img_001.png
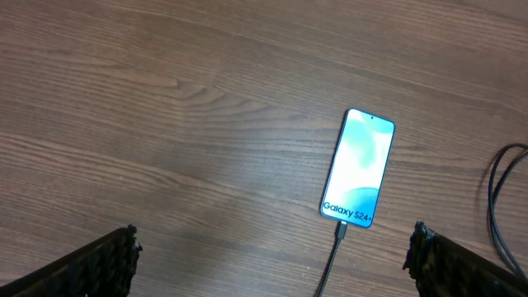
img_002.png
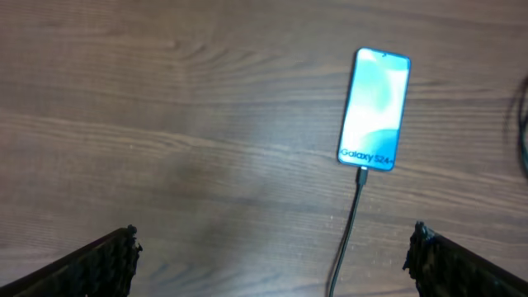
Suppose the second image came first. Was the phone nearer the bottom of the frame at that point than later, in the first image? No.
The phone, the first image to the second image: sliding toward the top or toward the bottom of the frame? Toward the top.
